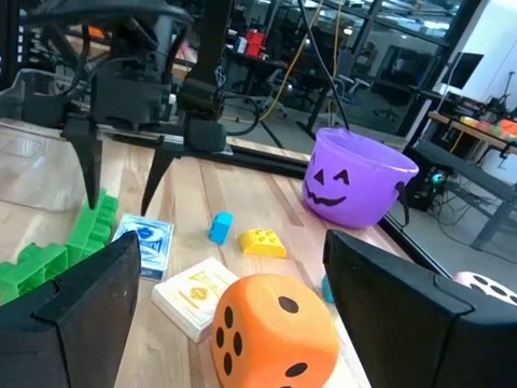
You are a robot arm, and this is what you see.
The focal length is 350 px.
Seen from the reverse side of a transparent slide of this photo, which side of the orange die at (275, 344) is the white-blue card pack on: right or left?
=> right
A horizontal line sweeps down the photo from the top edge. Which of the orange die at (275, 344) or the small blue brick at (222, 222) does it touch first?
=> the small blue brick
Is the white-blue card pack the wrong answer to 'which is more to the left in this image, the white-blue card pack or the orange die at (275, 344)?'
=> no
Ranking the objects by how close they appear to the image's bottom edge, closest first, does the orange die at (275, 344) rank above the white-blue card pack?
=> yes
Imagine walking toward the camera from a point far beyond both objects along its line of sight. Which would you reach first, the white-blue card pack or the orange die at (275, 344)?
=> the white-blue card pack
